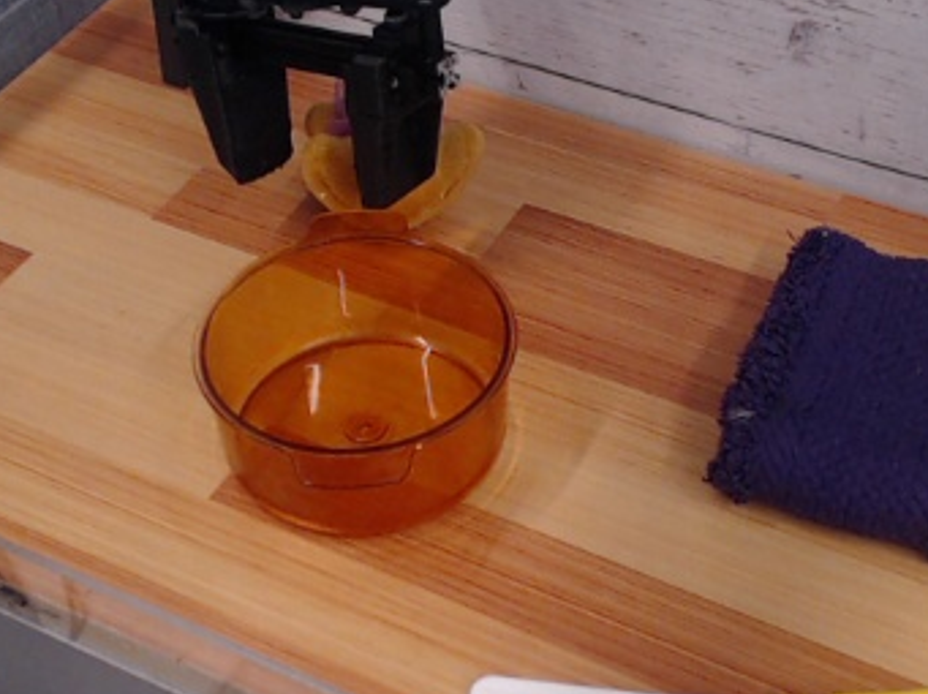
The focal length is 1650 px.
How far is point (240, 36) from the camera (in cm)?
48.7
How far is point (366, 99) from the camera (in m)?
0.457
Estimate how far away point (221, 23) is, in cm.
49.0
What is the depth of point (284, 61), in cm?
48.2
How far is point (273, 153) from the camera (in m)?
0.517
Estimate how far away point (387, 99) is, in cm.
45.3
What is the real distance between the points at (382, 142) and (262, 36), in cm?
5.3
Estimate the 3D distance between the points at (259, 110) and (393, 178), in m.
0.062
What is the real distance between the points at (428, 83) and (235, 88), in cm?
7.3
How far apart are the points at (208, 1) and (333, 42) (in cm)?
4.6
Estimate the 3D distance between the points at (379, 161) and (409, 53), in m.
0.032
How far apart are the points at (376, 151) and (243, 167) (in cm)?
6.1
